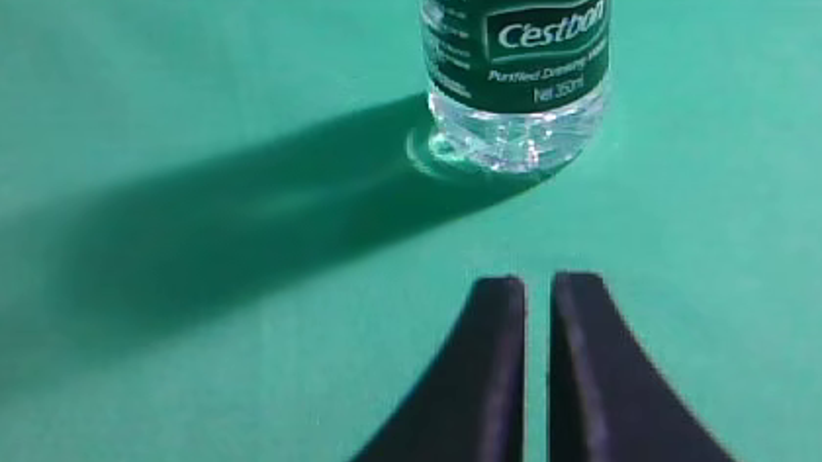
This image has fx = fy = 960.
- How far in the gripper's pointing direction does the dark label seen at (x=513, y=30) lie beyond the fingertips (inches)? Leave out the unit.
= 6.5
